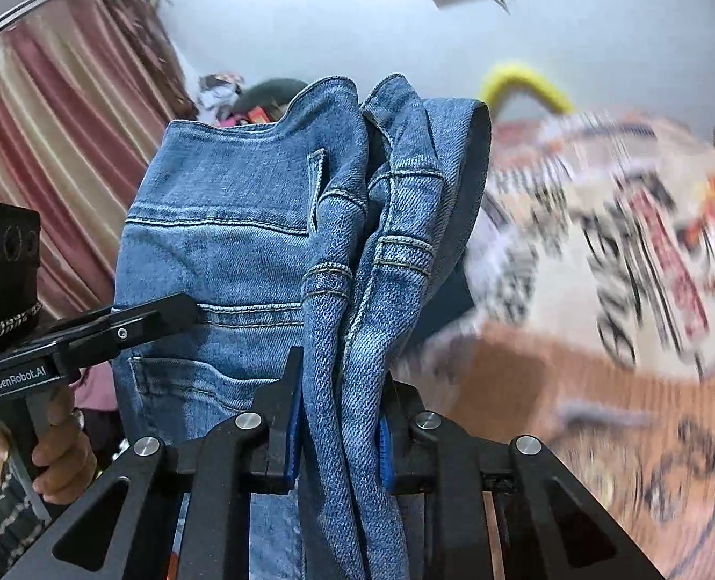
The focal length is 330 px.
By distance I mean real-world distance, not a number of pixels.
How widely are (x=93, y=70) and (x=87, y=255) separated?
108.5 cm

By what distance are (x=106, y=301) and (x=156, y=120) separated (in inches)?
41.34

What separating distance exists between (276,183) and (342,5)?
1.494 m

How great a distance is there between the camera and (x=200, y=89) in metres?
1.611

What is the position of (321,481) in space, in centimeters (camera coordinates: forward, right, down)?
(8.4, -0.9, 5.5)

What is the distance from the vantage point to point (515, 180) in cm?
53.0

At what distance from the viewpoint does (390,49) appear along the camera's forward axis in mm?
1163

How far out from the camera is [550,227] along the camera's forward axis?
1.272ft

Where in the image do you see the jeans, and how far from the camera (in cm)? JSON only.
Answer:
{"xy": [233, 244], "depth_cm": 14.7}

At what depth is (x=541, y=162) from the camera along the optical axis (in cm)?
50.0

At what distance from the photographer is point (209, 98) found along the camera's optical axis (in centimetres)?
153.1

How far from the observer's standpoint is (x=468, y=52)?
1.035 meters

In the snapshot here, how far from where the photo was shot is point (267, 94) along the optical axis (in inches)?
54.22

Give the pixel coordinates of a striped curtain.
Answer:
[47, 147]

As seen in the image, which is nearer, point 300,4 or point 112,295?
point 300,4

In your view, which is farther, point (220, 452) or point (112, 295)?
point (112, 295)

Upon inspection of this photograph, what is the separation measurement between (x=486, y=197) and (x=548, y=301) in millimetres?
315

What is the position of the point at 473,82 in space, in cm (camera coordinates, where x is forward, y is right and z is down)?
(113.6, 50.6, -85.9)

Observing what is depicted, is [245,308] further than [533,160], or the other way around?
[533,160]
